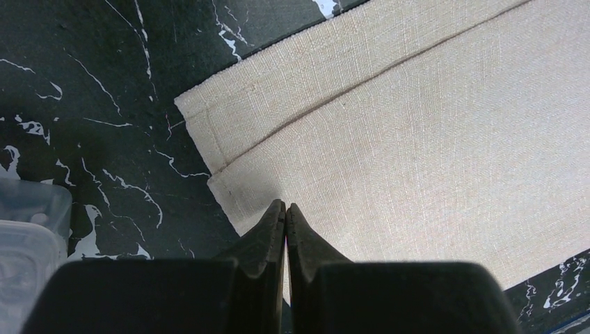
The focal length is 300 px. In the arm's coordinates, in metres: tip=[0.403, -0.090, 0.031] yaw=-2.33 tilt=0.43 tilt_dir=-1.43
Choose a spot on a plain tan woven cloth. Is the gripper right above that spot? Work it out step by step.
Plain tan woven cloth: pixel (424, 156)
Spot straight below the gripper: (277, 190)
Offset right in the picture ≈ 0.088 m
Offset up in the picture ≈ 0.008 m
Picture right, in the arm's axes = (cos(yaw), sin(yaw)) = (cos(-2.33), sin(-2.33)) = (-0.688, -0.725)
Picture up, in the arm's axes = (-sin(yaw), cos(yaw)) = (0.725, -0.688)
Move = offset right · picture right + offset up · picture up = 0.088 · (-0.688, -0.725) + 0.008 · (0.725, -0.688) = (-0.055, -0.069) m
Target = tip + move = (0.403, -0.090) + (-0.055, -0.069) = (0.348, -0.159) m
Length of the move = √((-0.055)² + (-0.069)²) = 0.088 m
Lined up (within 0.02 m)? 0.088 ≥ 0.02, so no
